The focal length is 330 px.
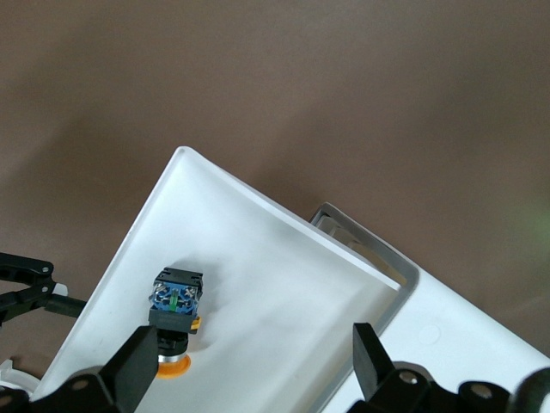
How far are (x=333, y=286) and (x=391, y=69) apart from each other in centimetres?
33.3

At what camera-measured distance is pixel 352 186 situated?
0.490 meters

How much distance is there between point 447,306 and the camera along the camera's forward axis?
213mm

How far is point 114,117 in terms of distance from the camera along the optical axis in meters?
0.443

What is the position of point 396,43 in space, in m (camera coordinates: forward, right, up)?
(0.453, 0.164, 0.226)

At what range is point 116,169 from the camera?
45.6 centimetres

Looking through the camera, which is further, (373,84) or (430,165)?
(430,165)

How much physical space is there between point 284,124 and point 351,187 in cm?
13.5

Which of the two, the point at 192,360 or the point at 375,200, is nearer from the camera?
the point at 192,360

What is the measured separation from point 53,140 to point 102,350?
303 millimetres

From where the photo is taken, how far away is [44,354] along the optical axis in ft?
1.654

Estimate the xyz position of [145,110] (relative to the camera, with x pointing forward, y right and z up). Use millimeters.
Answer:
(444, -176, 130)

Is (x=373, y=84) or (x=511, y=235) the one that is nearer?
(x=373, y=84)

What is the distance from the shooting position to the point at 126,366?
118 mm

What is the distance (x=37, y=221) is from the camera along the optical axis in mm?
462

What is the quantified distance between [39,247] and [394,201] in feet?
1.702

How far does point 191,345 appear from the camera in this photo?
0.949 feet

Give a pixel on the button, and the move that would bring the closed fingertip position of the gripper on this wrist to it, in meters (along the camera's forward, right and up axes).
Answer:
[176, 311], offset (0.087, -0.065, -0.018)
